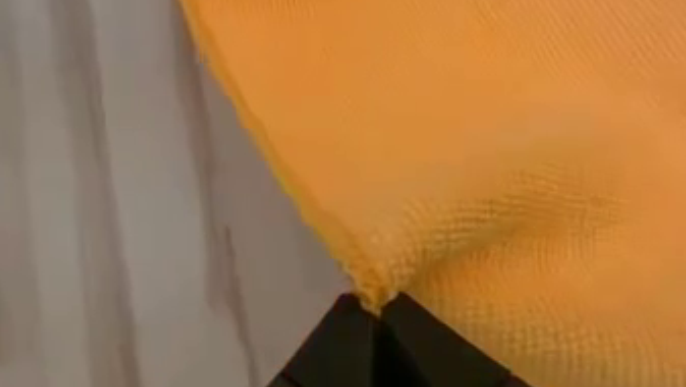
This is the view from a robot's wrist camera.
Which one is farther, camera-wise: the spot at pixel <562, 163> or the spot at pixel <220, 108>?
the spot at pixel <220, 108>
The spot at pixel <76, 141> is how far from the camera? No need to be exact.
27 cm
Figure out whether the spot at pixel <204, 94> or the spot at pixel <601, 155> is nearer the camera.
the spot at pixel <601, 155>
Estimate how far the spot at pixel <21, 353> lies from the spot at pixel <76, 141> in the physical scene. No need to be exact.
9 cm
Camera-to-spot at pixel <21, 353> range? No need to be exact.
26 cm
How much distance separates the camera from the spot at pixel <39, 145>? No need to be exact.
28 cm
